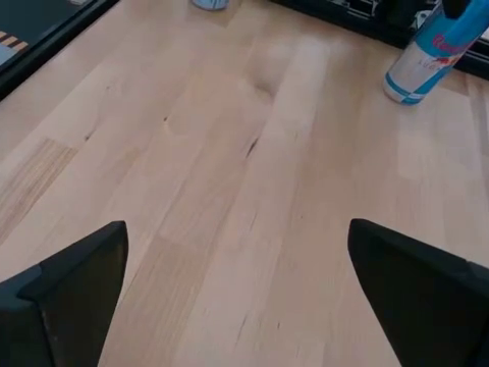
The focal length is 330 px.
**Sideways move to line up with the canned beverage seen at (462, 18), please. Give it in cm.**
24.3 right

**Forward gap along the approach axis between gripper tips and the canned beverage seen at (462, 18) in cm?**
26.5

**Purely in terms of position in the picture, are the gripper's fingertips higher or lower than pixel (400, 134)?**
lower

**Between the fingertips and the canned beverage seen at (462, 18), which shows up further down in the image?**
the fingertips

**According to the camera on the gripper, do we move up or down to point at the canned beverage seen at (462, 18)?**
up

